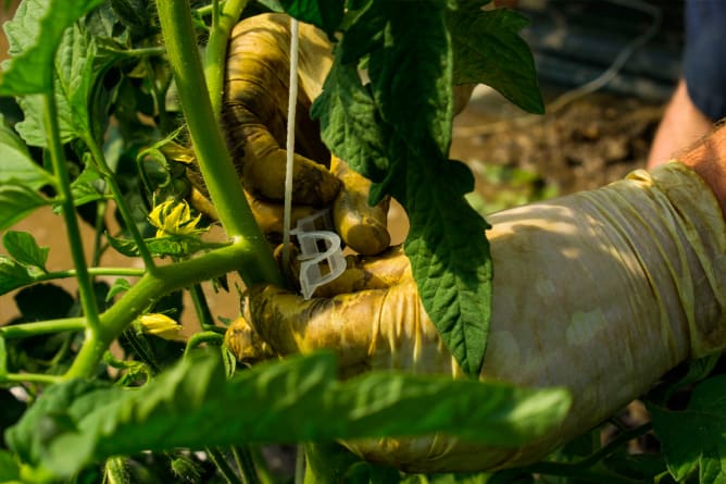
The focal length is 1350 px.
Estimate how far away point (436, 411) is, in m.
0.347
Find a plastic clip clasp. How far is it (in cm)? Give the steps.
Pixel: (317, 251)
Edge pixels: (311, 296), (317, 212)
Size in pixels = √((317 − 311)² + (296 − 212)²) = 84 px
Physical size ≈ 3.2 cm
Depth = focal length × physical size / size in pixels = 1350 × 3.2 / 84 = 51.4 cm
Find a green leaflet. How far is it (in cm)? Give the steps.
Pixel: (271, 412)
Edge pixels: (5, 434), (566, 399)
Size in pixels = √((566 − 5)² + (434 − 399)²) = 562 px
Physical size ≈ 14.7 cm
Depth = focal length × physical size / size in pixels = 1350 × 14.7 / 562 = 35.3 cm
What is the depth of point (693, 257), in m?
0.538
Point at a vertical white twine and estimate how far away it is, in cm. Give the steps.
Pixel: (289, 144)
Edge pixels: (285, 265), (296, 20)
Size in pixels = √((296 − 285)² + (265 − 20)²) = 245 px
Physical size ≈ 9.3 cm
Depth = focal length × physical size / size in pixels = 1350 × 9.3 / 245 = 51.2 cm
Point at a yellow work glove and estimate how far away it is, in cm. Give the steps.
Pixel: (271, 134)
Edge pixels: (242, 21), (358, 251)
Size in pixels = √((358 − 242)² + (251 − 21)²) = 258 px
Physical size ≈ 10.2 cm
Depth = focal length × physical size / size in pixels = 1350 × 10.2 / 258 = 53.4 cm
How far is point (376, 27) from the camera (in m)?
0.432
